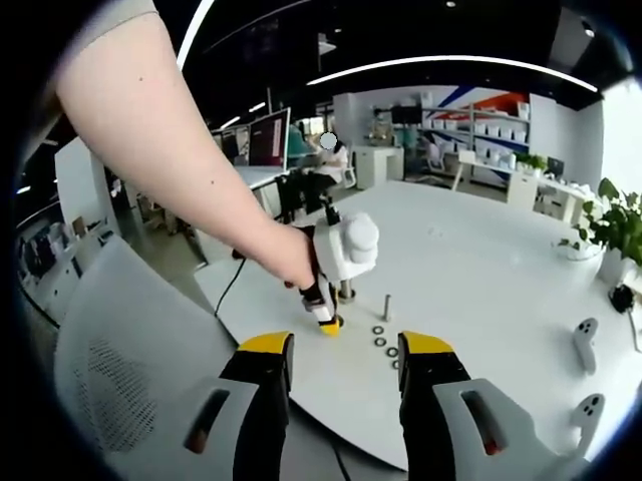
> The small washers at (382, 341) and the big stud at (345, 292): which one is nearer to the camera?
small washers
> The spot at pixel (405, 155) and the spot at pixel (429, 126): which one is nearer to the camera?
spot at pixel (405, 155)
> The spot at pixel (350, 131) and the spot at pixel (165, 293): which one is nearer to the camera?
spot at pixel (165, 293)
